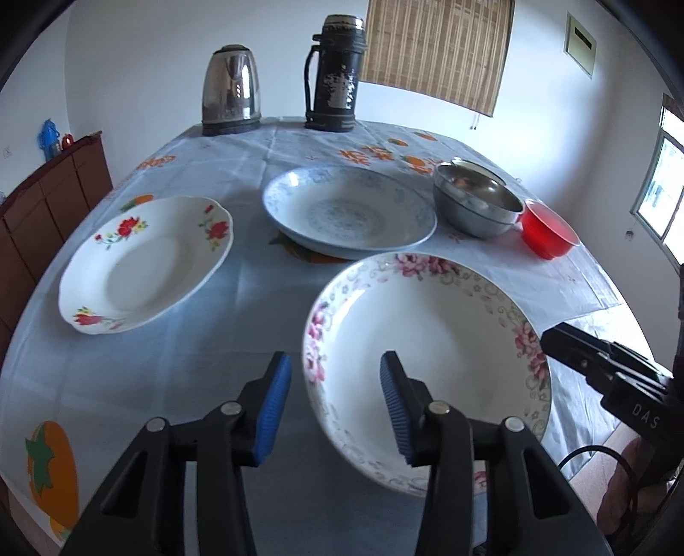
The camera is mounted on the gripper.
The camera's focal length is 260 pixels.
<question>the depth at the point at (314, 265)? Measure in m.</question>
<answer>0.222 m</answer>
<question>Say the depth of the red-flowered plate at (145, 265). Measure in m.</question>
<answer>0.196 m</answer>
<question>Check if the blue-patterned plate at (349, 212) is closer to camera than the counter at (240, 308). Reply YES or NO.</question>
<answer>NO</answer>
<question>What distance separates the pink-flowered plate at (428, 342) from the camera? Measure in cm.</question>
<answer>17.9 cm</answer>
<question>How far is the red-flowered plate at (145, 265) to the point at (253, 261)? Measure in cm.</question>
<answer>10.7 cm</answer>
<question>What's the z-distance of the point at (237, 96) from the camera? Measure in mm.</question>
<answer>471 mm</answer>
